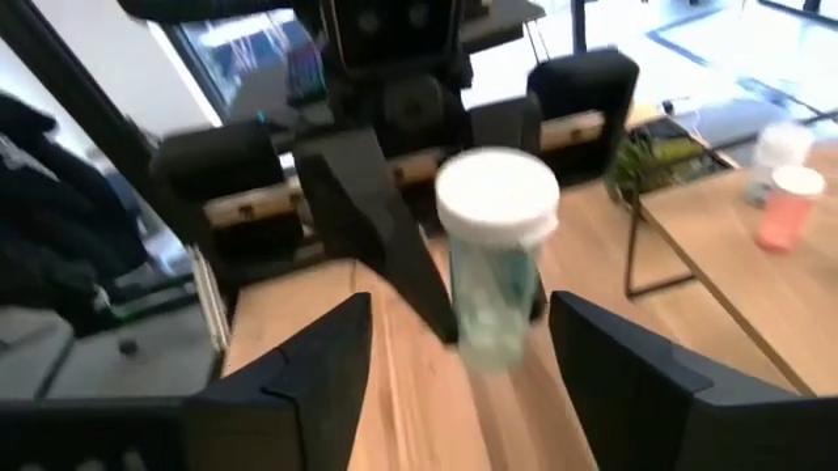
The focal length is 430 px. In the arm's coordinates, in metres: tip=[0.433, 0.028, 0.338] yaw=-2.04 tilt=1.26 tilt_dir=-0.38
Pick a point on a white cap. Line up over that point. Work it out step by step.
White cap: at (495, 182)
Spot straight below the gripper: (469, 309)
Gap right in the image ~ 0.013 m
Gap up in the image ~ 0.003 m
Image right, in the arm's axes = (cos(yaw), sin(yaw)) = (cos(-2.04), sin(-2.04)) = (-0.452, -0.892)
Image up, in the arm's axes = (-sin(yaw), cos(yaw)) = (0.892, -0.452)
Move = gap right * image right + gap up * image up = 0.013 * (-0.452, -0.892) + 0.003 * (0.892, -0.452) = (-0.003, -0.013) m
Goal = tip + move = (0.433, 0.028) + (-0.003, -0.013) = (0.430, 0.015) m
Distance to move = sqrt((-0.003)**2 + (-0.013)**2) = 0.013 m
Lined up before moving (within 0.02 m)? 0.013 < 0.02, so yes
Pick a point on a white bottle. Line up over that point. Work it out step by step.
White bottle: at (787, 139)
Spot straight below the gripper: (469, 309)
Gap right in the image ~ 0.235 m
Gap up in the image ~ 0.224 m
Image right, in the arm's axes = (cos(yaw), sin(yaw)) = (cos(-2.04), sin(-2.04)) = (-0.452, -0.892)
Image up, in the arm's axes = (-sin(yaw), cos(yaw)) = (0.892, -0.452)
Move = gap right * image right + gap up * image up = 0.235 * (-0.452, -0.892) + 0.224 * (0.892, -0.452) = (0.094, -0.311) m
Goal = tip + move = (0.433, 0.028) + (0.094, -0.311) = (0.527, -0.283) m
Distance to move = sqrt(0.094**2 + (-0.311)**2) = 0.325 m
Lined up before moving (within 0.02 m)? 0.325 >= 0.02, so no
